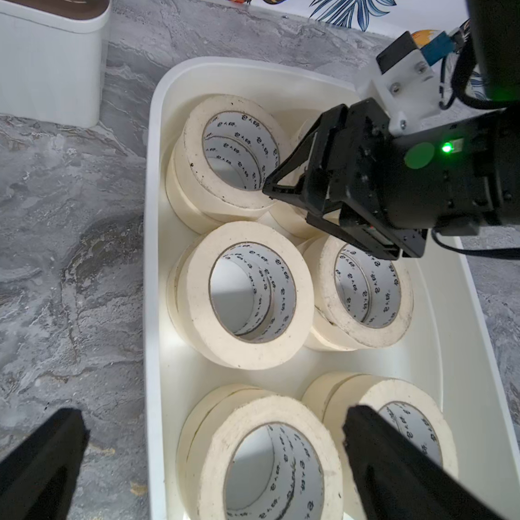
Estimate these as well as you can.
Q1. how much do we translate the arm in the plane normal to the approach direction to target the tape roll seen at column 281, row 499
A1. 5.6 cm to the right and 20.4 cm down

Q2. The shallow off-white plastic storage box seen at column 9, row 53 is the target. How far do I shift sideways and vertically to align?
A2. 15.4 cm to the left and 10.8 cm up

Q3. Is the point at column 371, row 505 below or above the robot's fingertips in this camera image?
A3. below

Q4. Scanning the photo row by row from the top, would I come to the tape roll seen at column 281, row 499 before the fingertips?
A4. no

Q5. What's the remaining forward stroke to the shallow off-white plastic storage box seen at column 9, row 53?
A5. 20.6 cm

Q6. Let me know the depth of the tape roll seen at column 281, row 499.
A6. 26.0 cm

